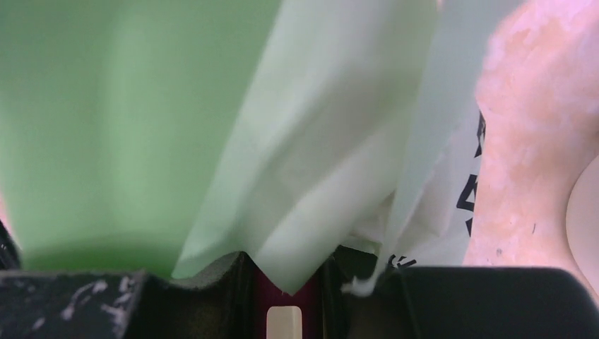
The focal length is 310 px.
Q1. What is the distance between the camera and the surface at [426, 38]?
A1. Roughly 8.5 in from the viewpoint.

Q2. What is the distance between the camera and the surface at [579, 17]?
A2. Roughly 8.7 in from the viewpoint.

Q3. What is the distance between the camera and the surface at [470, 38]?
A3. Roughly 8.9 in from the viewpoint.

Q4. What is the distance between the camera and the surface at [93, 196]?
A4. Roughly 10.4 in from the viewpoint.

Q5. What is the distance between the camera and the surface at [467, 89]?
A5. Roughly 8.8 in from the viewpoint.

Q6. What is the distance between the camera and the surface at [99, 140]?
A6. Roughly 10.4 in from the viewpoint.

